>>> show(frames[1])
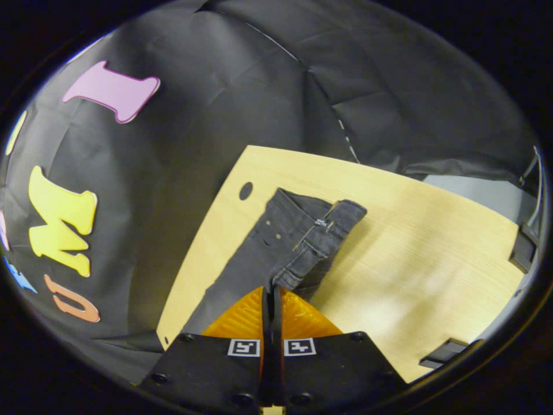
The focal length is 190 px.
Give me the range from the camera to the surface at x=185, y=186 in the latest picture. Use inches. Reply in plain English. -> It's 18.9 inches away.
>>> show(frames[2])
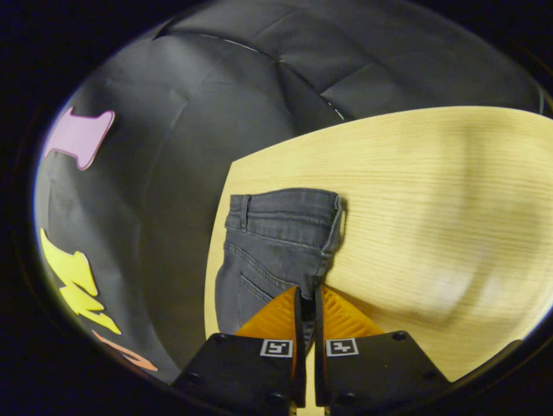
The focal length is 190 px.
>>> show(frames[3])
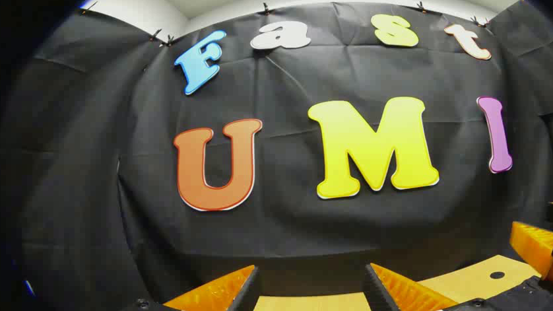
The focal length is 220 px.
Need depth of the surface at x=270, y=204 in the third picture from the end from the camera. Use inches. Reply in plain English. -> Roughly 14.1 inches from the viewpoint.
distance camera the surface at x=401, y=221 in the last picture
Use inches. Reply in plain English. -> I'd say 20.9 inches.
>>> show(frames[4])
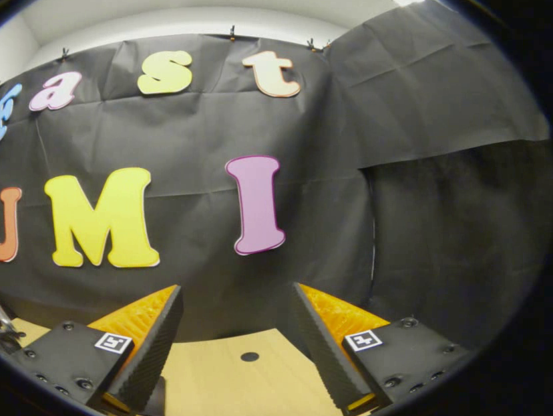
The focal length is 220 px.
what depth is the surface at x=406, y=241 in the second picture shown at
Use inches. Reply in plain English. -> 3.4 inches from the camera.
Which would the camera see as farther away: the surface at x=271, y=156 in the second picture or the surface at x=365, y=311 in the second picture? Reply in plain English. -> The surface at x=271, y=156 in the second picture is deeper.
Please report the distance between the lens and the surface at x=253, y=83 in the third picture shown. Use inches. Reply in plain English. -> 31.5 inches from the camera.
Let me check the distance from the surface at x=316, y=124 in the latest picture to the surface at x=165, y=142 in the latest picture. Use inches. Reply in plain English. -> Roughly 20.5 inches in a straight line.
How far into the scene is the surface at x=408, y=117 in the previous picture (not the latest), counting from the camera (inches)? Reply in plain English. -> Somewhere near 23.8 inches.
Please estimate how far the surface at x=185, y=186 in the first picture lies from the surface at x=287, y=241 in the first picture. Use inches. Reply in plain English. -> roughly 14.0 inches
